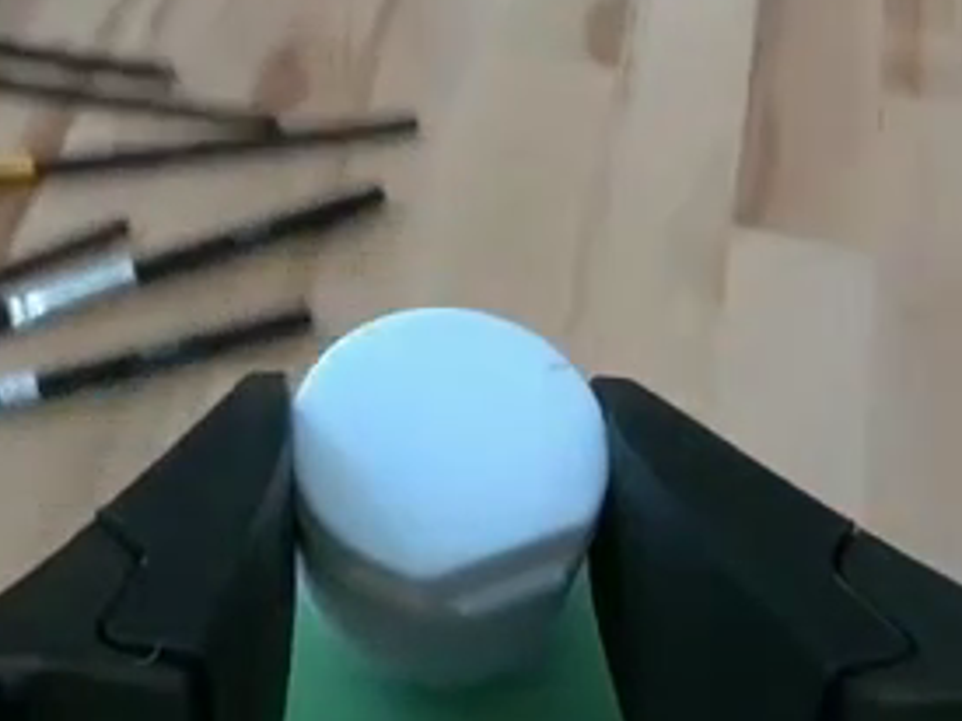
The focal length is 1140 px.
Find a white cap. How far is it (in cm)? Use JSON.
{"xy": [446, 407], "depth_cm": 9.6}
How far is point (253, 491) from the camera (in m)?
0.08
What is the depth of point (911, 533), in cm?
30.4
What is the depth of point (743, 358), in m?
0.33
